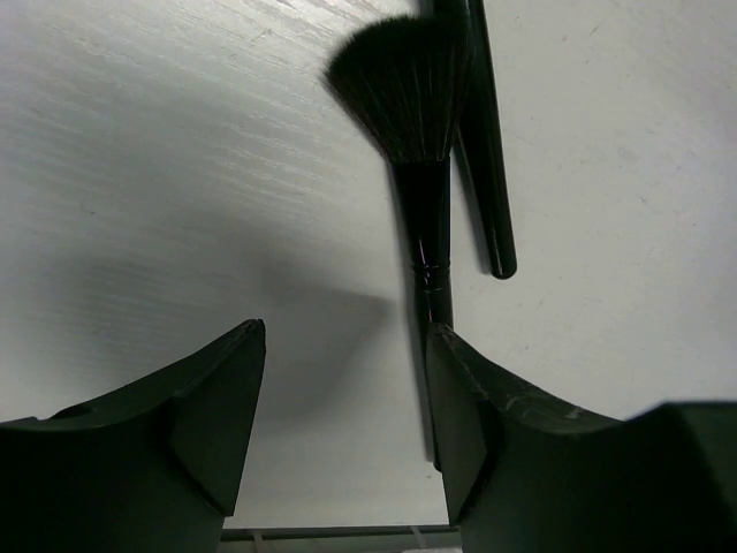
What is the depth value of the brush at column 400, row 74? 12.2 cm
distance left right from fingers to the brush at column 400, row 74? right: 1.6 cm
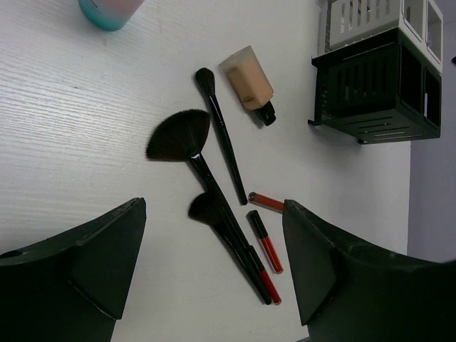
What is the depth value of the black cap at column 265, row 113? 36.0 cm
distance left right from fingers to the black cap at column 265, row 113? right: 5.9 cm
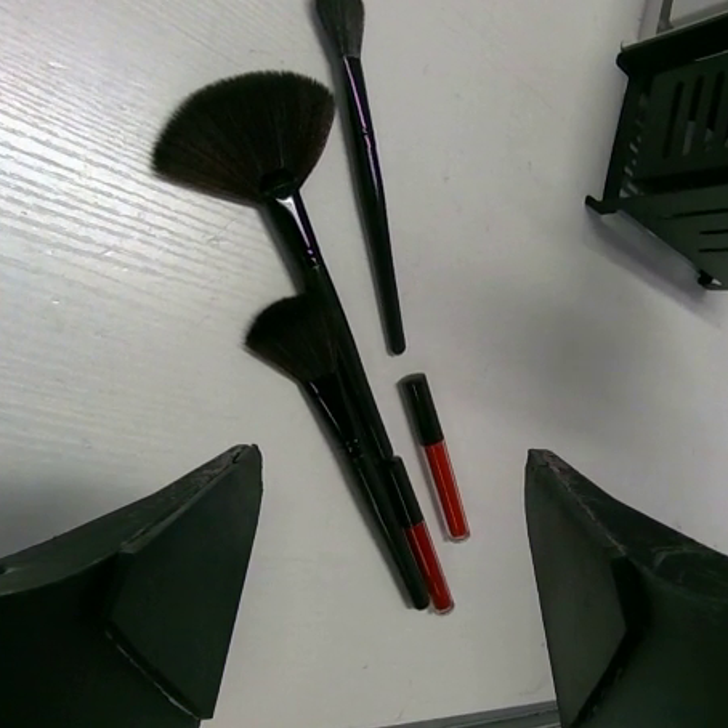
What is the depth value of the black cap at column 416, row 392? 33.3 cm
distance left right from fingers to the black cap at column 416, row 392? right: 0.6 cm
